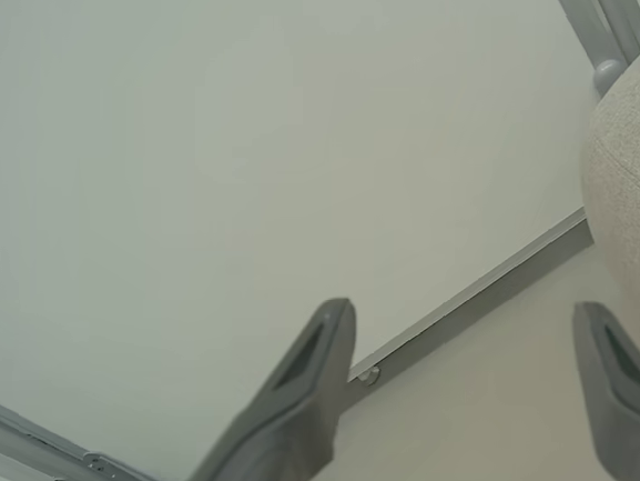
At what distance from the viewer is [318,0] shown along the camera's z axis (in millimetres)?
614

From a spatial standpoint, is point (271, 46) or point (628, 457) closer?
point (628, 457)

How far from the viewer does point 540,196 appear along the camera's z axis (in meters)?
0.71

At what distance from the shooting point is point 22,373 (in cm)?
87.4

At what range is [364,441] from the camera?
0.84 metres

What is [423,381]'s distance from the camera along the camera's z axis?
0.83 m

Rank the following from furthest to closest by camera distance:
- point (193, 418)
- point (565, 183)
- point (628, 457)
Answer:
point (193, 418) → point (565, 183) → point (628, 457)

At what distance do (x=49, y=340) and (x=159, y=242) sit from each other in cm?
23.0

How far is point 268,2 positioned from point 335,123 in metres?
0.15

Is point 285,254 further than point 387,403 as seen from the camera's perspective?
No

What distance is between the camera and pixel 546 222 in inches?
28.69

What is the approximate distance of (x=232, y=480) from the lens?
0.244 feet

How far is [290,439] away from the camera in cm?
8.3

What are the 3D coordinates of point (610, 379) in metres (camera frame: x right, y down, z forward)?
(0.046, 0.022, 0.078)

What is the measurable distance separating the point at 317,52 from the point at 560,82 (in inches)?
11.59

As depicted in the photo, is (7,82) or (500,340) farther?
(500,340)

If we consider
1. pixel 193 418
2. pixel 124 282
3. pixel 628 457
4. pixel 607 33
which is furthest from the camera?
pixel 193 418

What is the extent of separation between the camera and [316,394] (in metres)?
0.09

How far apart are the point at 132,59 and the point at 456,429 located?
23.45 inches

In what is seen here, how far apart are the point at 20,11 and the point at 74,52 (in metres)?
0.06

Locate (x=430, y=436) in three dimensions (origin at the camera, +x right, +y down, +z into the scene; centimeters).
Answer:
(15.4, 27.7, 74.3)

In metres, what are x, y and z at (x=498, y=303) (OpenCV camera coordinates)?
(0.279, 0.100, 0.822)

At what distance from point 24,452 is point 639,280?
0.90 m
